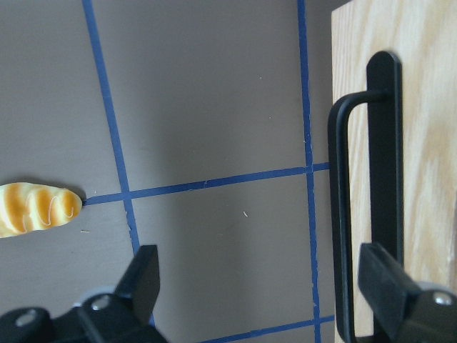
**Question:** How far to go forward till I'm level with the handle seen at (383,93)? A rough figure will do. Answer in a sentence.
**Answer:** The approach-axis offset between the TCP and the handle seen at (383,93) is 66 mm.

**Question:** In the camera on the hand, the handle seen at (383,93) is how much up or down from the gripper center line? A rough figure will do. Answer in a sentence.
**Answer:** In the wrist camera image, the vertical offset of the handle seen at (383,93) from the gripper's pointing line is 75 mm up.

**Question:** Relative to the TCP, is the handle seen at (383,93) off to the right?
**Answer:** Yes

